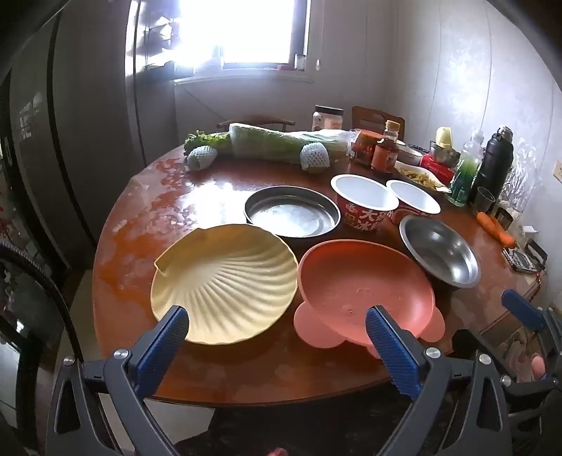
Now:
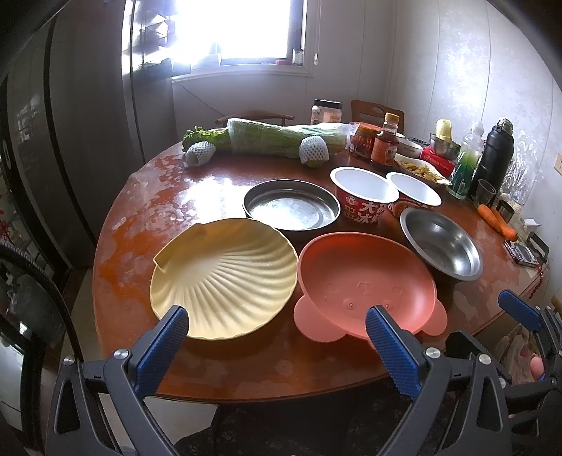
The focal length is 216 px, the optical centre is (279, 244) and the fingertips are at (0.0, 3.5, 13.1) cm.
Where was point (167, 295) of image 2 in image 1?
[168, 298]
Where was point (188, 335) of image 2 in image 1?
[188, 338]
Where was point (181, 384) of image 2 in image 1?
[180, 387]
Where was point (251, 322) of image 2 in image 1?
[251, 328]
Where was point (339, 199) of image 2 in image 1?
[339, 206]
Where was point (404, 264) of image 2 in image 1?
[403, 271]
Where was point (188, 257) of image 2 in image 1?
[189, 261]
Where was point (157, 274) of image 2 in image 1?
[157, 278]
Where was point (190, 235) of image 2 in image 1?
[191, 240]
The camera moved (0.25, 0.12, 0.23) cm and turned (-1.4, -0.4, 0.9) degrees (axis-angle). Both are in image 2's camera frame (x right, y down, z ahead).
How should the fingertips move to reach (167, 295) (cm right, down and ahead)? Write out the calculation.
Same point in image 1: (168, 298)
Lens distortion: too large to triangulate
Depth: about 18.5 cm
Right of the camera: about -10.8 cm
Down from the camera: about 4.9 cm
Offset = (right, down, depth) - fingertips = (-10.8, 4.9, 18.5) - (0.0, 3.5, 13.1) = (-10.8, 1.4, 5.4) cm
Between the fingers? no
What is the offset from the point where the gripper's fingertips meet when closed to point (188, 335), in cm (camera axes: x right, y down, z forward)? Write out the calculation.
Same point in image 1: (188, 338)
Lens distortion: too large to triangulate
Depth: about 14.8 cm
Right of the camera: about -7.2 cm
Down from the camera: about 7.1 cm
Offset = (right, down, depth) - fingertips = (-7.2, 7.1, 14.8) - (0.0, 3.5, 13.1) = (-7.2, 3.6, 1.7) cm
Between the fingers? no
